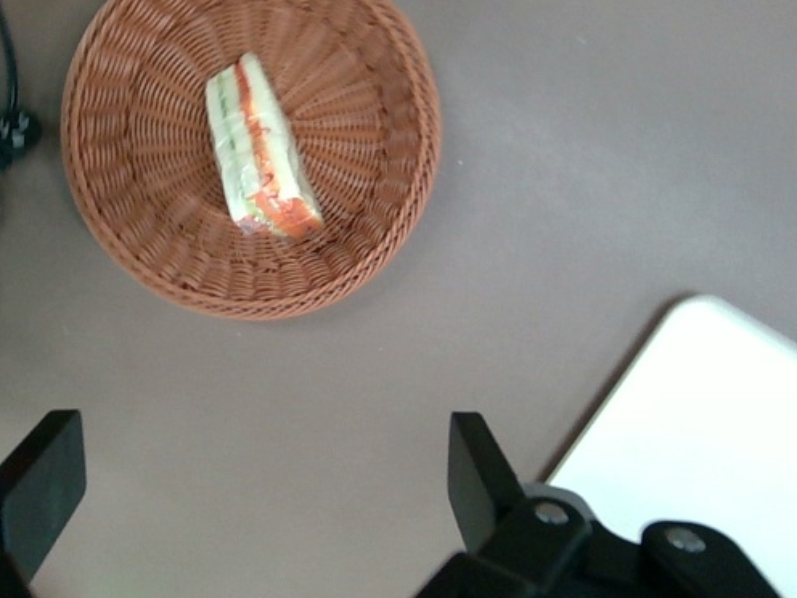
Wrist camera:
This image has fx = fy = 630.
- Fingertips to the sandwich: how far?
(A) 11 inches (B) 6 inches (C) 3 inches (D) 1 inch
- (A)
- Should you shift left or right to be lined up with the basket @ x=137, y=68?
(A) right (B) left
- (B)
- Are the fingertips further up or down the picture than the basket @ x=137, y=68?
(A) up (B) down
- (B)
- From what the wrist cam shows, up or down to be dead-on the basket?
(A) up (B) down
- (A)
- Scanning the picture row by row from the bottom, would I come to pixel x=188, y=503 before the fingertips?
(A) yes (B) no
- (A)
